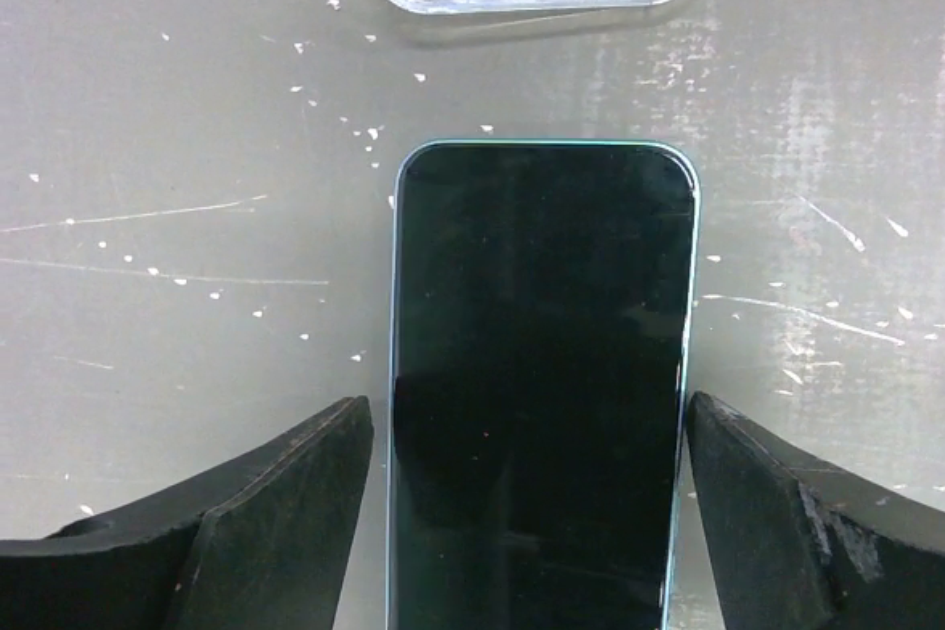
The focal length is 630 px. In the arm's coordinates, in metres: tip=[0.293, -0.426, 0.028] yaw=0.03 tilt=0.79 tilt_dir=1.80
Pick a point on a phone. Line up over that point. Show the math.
Phone: at (544, 265)
Going straight down, the gripper lands at: (528, 411)
Error right in the picture ≈ 0.004 m
Error up in the picture ≈ 0.035 m
Picture right, in the arm's axes = (cos(yaw), sin(yaw)) = (cos(0.03), sin(0.03)) = (1.000, 0.030)
Picture up, in the arm's axes = (-sin(yaw), cos(yaw)) = (-0.030, 1.000)
Move = error right · picture right + error up · picture up = 0.004 · (1.000, 0.030) + 0.035 · (-0.030, 1.000) = (0.003, 0.035) m
Goal = tip + move = (0.293, -0.426) + (0.003, 0.035) = (0.296, -0.391) m
Length of the move = √(0.003² + 0.035²) = 0.035 m
Lined up already (within 0.02 m)? 0.035 ≥ 0.02, so no
